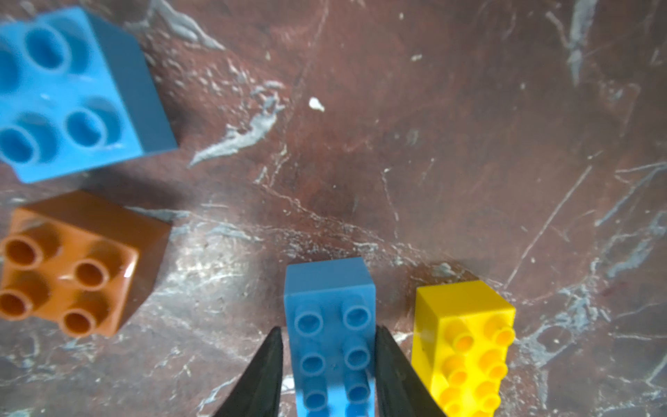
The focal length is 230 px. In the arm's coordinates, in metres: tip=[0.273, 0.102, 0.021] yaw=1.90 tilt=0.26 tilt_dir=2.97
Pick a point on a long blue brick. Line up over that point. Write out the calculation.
Long blue brick: pixel (330, 285)
Where the gripper would land: (329, 338)
Offset right in the image ≈ -0.001 m
Offset up in the image ≈ 0.027 m
Image right, in the arm's axes = (cos(yaw), sin(yaw)) = (cos(1.90), sin(1.90)) = (-0.323, 0.946)
Image up, in the arm's axes = (-sin(yaw), cos(yaw)) = (-0.946, -0.323)
Move = offset right × image right + offset up × image up = -0.001 × (-0.323, 0.946) + 0.027 × (-0.946, -0.323) = (-0.025, -0.010) m
Goal = tip + move = (0.273, 0.102) + (-0.025, -0.010) = (0.248, 0.092) m
Distance to move = √((-0.025)² + (-0.010)²) = 0.027 m
Lined up before the move (within 0.02 m)? 0.027 ≥ 0.02, so no
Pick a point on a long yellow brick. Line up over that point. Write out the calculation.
Long yellow brick: pixel (466, 325)
Where the gripper would land: (329, 338)
Offset right in the image ≈ 0.052 m
Offset up in the image ≈ 0.009 m
Image right, in the arm's axes = (cos(yaw), sin(yaw)) = (cos(1.90), sin(1.90)) = (-0.323, 0.946)
Image up, in the arm's axes = (-sin(yaw), cos(yaw)) = (-0.946, -0.323)
Move = offset right × image right + offset up × image up = 0.052 × (-0.323, 0.946) + 0.009 × (-0.946, -0.323) = (-0.025, 0.046) m
Goal = tip + move = (0.273, 0.102) + (-0.025, 0.046) = (0.248, 0.148) m
Distance to move = √((-0.025)² + 0.046²) = 0.052 m
Lined up before the move (within 0.02 m)? 0.052 ≥ 0.02, so no
